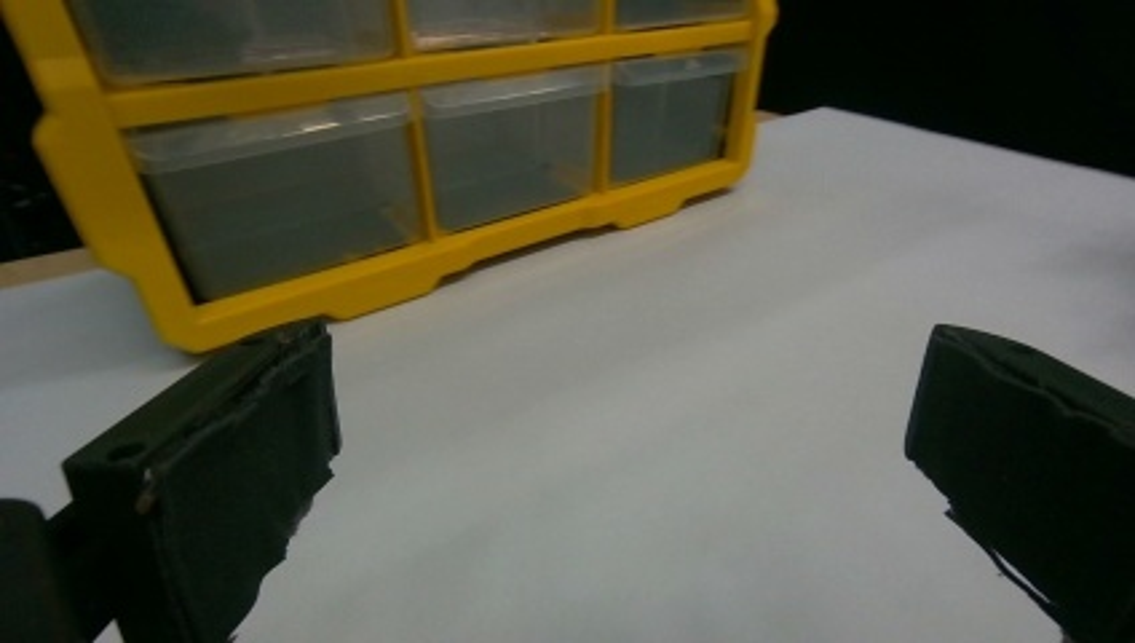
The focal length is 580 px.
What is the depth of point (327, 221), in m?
0.289
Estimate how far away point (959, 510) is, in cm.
8.2
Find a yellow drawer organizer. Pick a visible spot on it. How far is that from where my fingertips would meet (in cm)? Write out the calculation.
Where the fingertips would meet: pixel (616, 360), depth: about 11.4 cm
Yellow drawer organizer: pixel (293, 175), depth: about 26.9 cm
Forward = object depth - fingertip depth = 26.9 - 11.4 = 15.5 cm
Right of the fingertips: about -13.7 cm
Down from the fingertips: about -7.6 cm
Straight-line distance = sqrt(forward^2 + right^2 + down^2) = sqrt(15.5^2 + (-13.7)^2 + (-7.6)^2) = 22.0 cm
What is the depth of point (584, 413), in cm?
24.7
